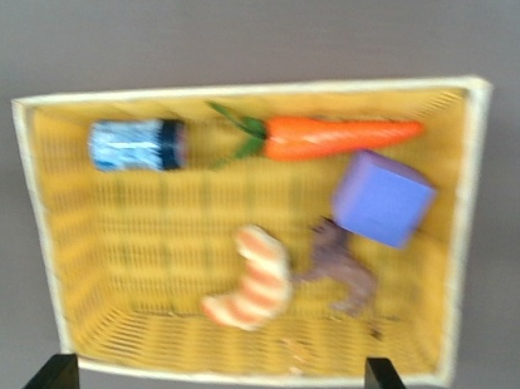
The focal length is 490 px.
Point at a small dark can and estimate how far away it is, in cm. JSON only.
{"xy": [121, 144], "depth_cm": 42.8}
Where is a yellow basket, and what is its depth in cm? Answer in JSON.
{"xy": [137, 242], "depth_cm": 51.2}
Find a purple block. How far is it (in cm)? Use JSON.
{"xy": [383, 196], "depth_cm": 41.5}
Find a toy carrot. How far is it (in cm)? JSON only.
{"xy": [279, 138], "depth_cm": 42.6}
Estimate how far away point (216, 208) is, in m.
0.492
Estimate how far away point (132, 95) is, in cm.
39.6
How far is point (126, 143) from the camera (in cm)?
42.8
